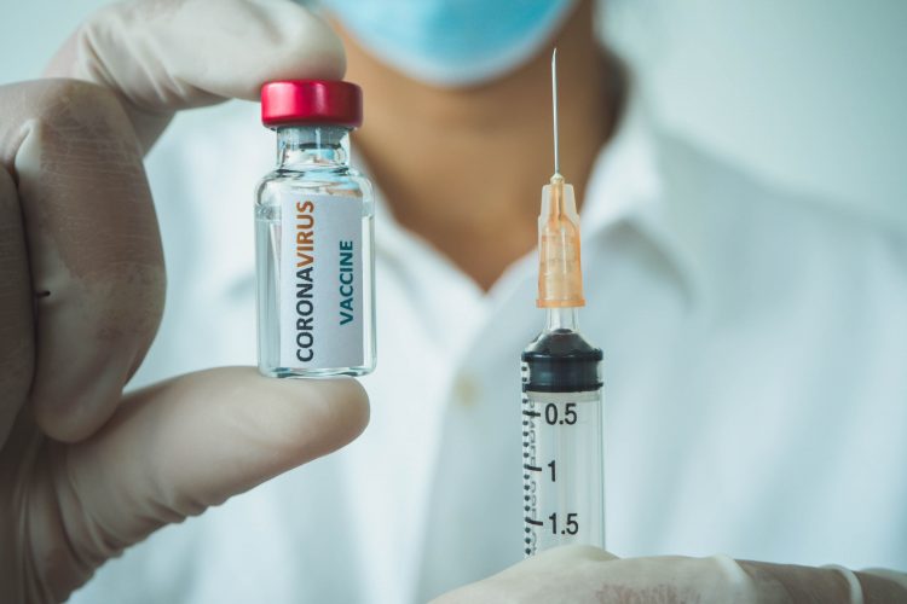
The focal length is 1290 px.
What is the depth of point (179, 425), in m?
0.171
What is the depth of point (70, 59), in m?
0.187
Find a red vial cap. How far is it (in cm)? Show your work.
Position in the image: (311, 103)
Edge pixels: (261, 102), (360, 104)
Apparent size = √((360 - 261)² + (104 - 102)²) = 99 px
Physical size ≈ 1.2 cm
Depth = focal length · physical size / apparent size = 1290 · 1.2 / 99 = 15.6 cm
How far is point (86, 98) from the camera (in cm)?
16.9
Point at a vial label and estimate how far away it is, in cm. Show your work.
Position in the image: (321, 282)
Edge pixels: (319, 195), (322, 367)
Apparent size = √((322 - 319)² + (367 - 195)²) = 172 px
Physical size ≈ 2.2 cm
Depth = focal length · physical size / apparent size = 1290 · 2.2 / 172 = 16.5 cm
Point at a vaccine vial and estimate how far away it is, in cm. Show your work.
Position in the image: (313, 237)
Edge pixels: (311, 80), (318, 375)
Apparent size = √((318 - 311)² + (375 - 80)²) = 295 px
Physical size ≈ 3.7 cm
Depth = focal length · physical size / apparent size = 1290 · 3.7 / 295 = 16.2 cm
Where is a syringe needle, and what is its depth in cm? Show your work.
Position in the image: (555, 110)
Edge pixels: (554, 48), (556, 173)
Apparent size = √((556 - 554)² + (173 - 48)²) = 125 px
Physical size ≈ 1.6 cm
Depth = focal length · physical size / apparent size = 1290 · 1.6 / 125 = 16.5 cm
